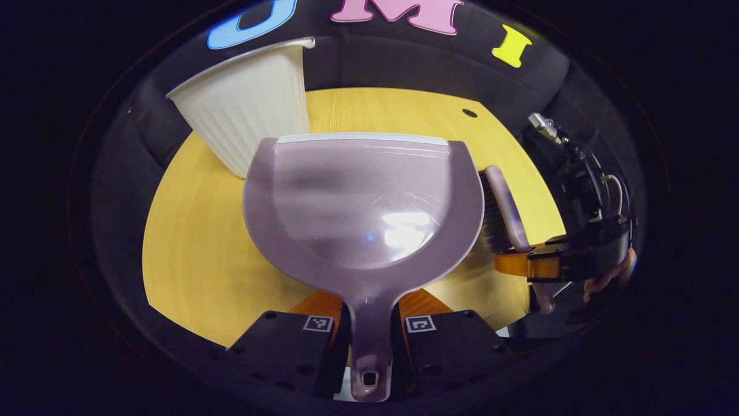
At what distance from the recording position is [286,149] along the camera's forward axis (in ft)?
0.502

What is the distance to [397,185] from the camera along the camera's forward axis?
0.162 metres

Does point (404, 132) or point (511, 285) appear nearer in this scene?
point (511, 285)

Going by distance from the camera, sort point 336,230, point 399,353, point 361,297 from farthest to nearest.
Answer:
point 336,230
point 361,297
point 399,353

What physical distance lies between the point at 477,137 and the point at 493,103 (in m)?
0.312

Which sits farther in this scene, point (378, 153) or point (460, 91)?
point (460, 91)

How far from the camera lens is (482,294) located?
0.561 ft

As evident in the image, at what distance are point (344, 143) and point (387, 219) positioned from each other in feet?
0.285

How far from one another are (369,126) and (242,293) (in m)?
0.328

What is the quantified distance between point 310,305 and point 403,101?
433 millimetres

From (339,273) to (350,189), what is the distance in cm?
8.0

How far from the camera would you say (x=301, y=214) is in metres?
0.152

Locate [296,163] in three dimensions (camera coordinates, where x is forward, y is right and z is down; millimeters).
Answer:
(155, -66, -59)

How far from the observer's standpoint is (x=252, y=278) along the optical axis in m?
0.166

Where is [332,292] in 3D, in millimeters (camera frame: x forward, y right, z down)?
(110, -23, 53)

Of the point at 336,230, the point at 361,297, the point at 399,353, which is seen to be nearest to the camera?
the point at 399,353

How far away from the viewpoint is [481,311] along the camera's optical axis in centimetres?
16.2

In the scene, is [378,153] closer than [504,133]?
Yes

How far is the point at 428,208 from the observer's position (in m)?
0.160

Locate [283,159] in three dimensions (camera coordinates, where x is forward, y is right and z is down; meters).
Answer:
(0.154, -0.080, -0.064)

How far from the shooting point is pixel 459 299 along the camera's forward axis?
16.9cm

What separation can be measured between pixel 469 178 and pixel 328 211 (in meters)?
0.131

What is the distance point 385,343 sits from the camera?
0.086m
